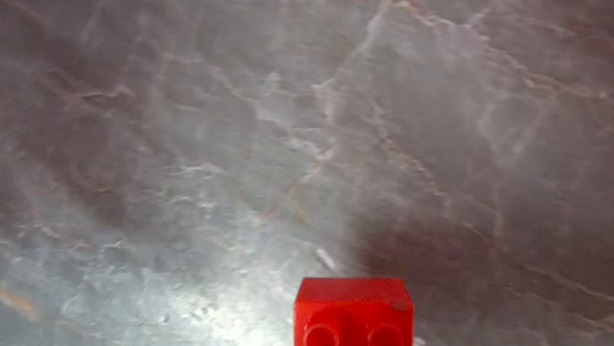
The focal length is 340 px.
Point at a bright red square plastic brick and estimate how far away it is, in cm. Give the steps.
Position in the image: (353, 314)
Endpoints: (294, 321), (412, 321)
Span in pixels = 412 - 294 = 118 px
True span: about 3.1 cm
Depth = focal length * true span / span in pixels = 340 * 3.1 / 118 = 8.9 cm
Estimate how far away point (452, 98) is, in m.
0.129
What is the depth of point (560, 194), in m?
0.127
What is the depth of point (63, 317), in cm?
14.5
